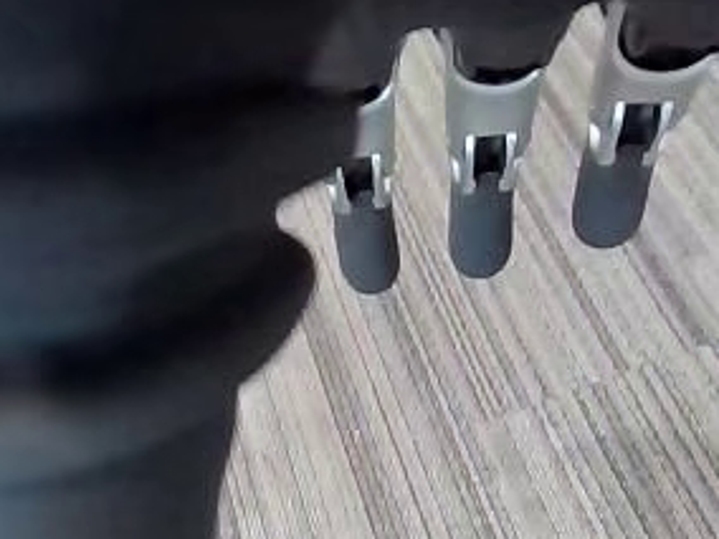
Q: Less than 8 inches from the camera: is that where the surface at (439, 537) is?
A: No
Q: is the surface at (434, 269) nearer to camera compared to the surface at (669, 499)
A: No
Q: Which is the more faraway one, the surface at (603, 115) or the surface at (517, 345)?
A: The surface at (517, 345) is further away.
Q: What's the depth of the surface at (416, 244) in this frame?
A: It's 24.1 inches away.
